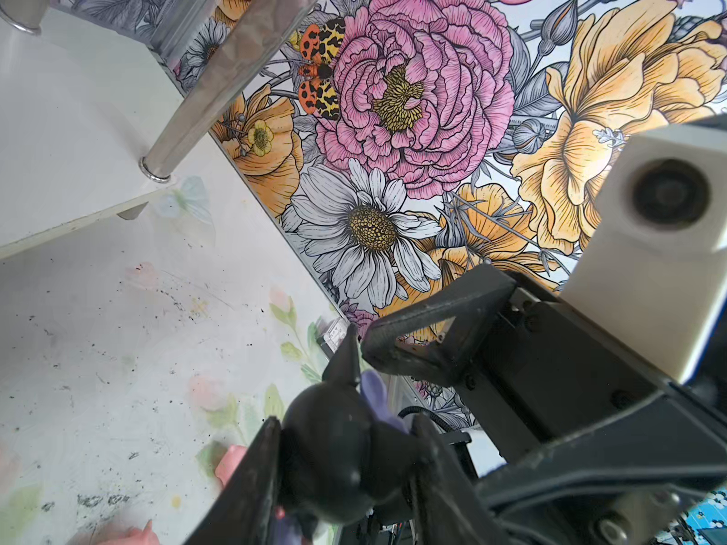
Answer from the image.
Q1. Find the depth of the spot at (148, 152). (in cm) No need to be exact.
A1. Approximately 28 centimeters.

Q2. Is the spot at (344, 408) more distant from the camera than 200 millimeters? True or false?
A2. False.

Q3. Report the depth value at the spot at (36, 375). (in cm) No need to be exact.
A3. Approximately 21 centimeters.

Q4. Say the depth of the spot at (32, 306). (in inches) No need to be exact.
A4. Approximately 9 inches.

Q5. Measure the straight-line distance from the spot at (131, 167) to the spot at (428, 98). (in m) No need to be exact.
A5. Approximately 0.47 meters.

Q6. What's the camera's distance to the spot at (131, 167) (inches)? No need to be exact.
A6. Approximately 11 inches.

